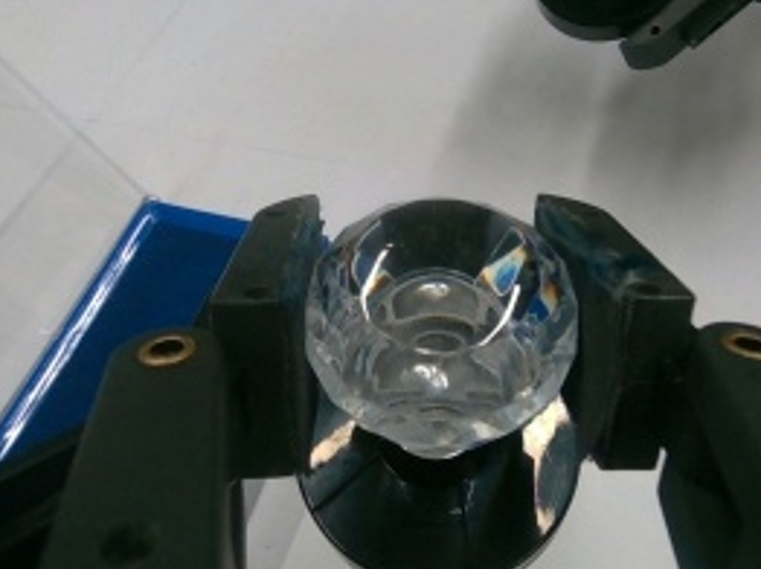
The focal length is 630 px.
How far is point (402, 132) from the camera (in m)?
0.292
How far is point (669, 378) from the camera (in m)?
0.083
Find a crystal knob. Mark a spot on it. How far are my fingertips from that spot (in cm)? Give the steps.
Where the fingertips would meet: pixel (423, 263), depth ~ 10.8 cm
Crystal knob: pixel (419, 378), depth ~ 8.7 cm
Forward = object depth - fingertip depth = 8.7 - 10.8 = -2.1 cm
Right of the fingertips ~ -0.1 cm
Down from the fingertips ~ 1.7 cm
Straight-line distance = sqrt(forward**2 + right**2 + down**2) = sqrt((-2.1)**2 + (-0.1)**2 + 1.7**2) = 2.7 cm
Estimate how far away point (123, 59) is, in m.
0.342
